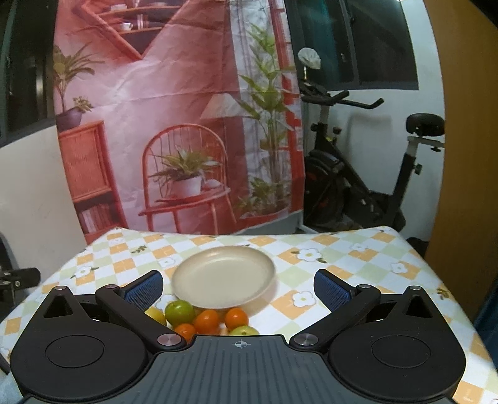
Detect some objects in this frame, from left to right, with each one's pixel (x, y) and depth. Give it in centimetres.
yellow lemon: [154, 313], 30.7 cm
green apple: [177, 312], 31.7 cm
pink printed tapestry: [179, 116], 93.2 cm
orange fruit: [187, 331], 28.8 cm
orange fruit: [208, 322], 31.0 cm
beige plate: [222, 277], 44.6 cm
orange fruit: [235, 317], 31.4 cm
green apple: [242, 330], 27.6 cm
black exercise bike: [336, 198], 131.4 cm

